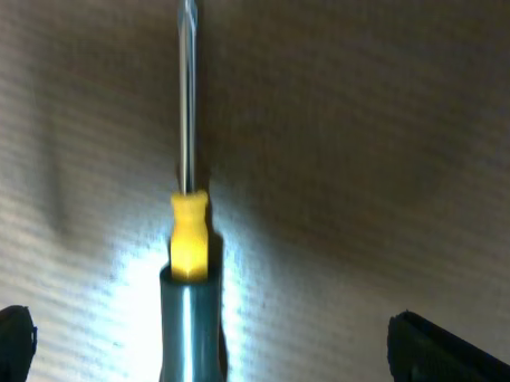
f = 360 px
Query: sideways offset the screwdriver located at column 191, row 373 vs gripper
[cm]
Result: 0.6 left
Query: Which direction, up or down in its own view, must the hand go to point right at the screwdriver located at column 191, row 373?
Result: down
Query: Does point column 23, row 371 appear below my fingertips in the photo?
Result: yes
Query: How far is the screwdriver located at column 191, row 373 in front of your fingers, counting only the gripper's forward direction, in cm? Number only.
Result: 0.7
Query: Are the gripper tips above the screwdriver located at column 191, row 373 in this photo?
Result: yes
